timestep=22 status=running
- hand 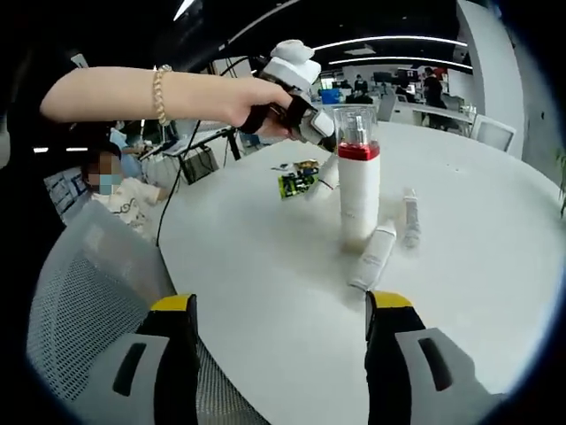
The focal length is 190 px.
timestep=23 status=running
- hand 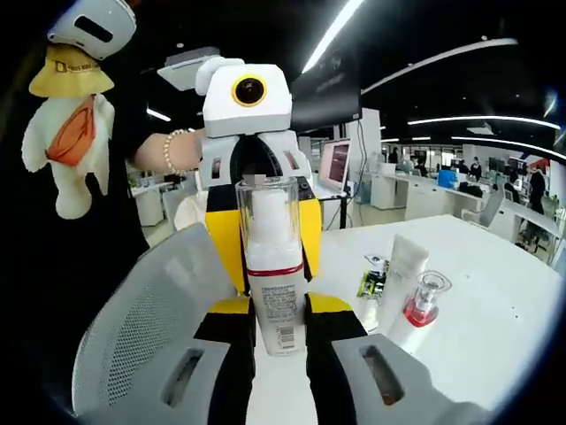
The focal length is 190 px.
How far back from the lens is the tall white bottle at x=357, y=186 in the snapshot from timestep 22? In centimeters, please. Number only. 17.5
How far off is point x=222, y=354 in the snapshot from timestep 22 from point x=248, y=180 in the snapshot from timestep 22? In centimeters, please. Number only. 42.9
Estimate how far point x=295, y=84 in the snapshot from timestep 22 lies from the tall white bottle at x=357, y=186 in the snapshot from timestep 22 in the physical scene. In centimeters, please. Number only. 15.1
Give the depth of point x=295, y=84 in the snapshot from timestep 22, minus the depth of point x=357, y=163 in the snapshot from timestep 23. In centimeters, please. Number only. -371.0
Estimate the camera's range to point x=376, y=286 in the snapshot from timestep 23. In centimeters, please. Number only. 36.7
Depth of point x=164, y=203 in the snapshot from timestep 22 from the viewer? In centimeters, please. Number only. 52.4
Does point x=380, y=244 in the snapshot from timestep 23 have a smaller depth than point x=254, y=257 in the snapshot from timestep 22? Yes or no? no
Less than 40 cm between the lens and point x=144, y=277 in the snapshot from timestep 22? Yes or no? yes
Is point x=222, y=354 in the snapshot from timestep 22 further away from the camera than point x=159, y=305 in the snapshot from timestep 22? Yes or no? yes
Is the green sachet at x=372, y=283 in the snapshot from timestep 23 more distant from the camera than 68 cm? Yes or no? no
